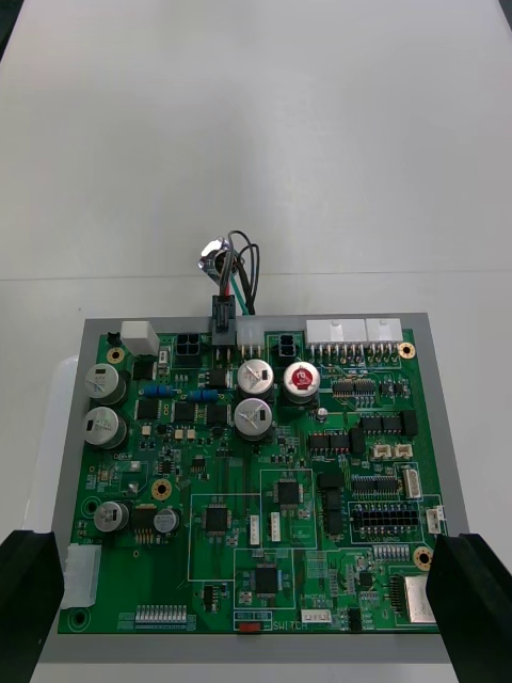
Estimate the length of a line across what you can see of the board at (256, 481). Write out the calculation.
Real span ≈ 17.3 cm
Endpoints: (78, 481), (438, 482)
Span in pixels = √((438 - 78)² + (482 - 481)²) = 360 px
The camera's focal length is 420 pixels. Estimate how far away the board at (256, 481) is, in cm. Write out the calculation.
Distance from the camera = focal length × real span / span in pixels = 420 × 17.3 / 360 = 20.2 cm
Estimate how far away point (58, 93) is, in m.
0.55
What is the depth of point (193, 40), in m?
0.59
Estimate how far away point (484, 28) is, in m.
0.59
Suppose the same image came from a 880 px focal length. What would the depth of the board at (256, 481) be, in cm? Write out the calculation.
Distance from the camera = focal length × real span / span in pixels = 880 × 17.3 / 360 = 42.3 cm
